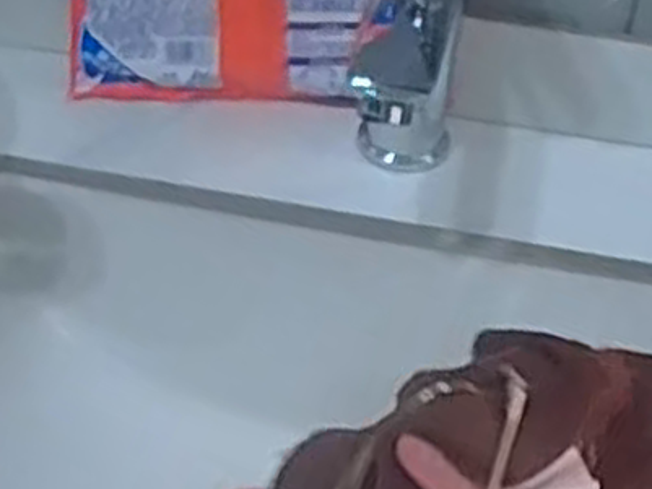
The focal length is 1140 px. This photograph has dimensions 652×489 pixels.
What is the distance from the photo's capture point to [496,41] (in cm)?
58.1

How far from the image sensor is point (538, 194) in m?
0.584

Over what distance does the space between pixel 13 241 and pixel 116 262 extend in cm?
5.4

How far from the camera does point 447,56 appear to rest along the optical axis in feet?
1.877

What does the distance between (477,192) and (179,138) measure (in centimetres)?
15.6

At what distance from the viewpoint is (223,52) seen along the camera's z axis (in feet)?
1.983

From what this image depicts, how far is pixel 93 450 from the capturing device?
2.042 feet

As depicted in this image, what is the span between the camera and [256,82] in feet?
2.008

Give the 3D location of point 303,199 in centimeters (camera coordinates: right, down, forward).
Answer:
(-1.1, -2.3, 56.4)

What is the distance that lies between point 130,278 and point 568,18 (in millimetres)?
272

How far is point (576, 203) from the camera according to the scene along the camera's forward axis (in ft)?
1.907

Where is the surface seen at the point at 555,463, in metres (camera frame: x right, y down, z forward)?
(0.061, 0.058, 0.304)

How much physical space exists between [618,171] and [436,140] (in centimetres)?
10.0

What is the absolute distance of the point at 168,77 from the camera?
1.992ft

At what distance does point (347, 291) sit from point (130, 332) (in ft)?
0.425

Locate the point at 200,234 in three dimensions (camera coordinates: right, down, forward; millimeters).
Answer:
(-69, -6, 638)

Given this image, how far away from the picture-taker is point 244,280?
25.94 inches
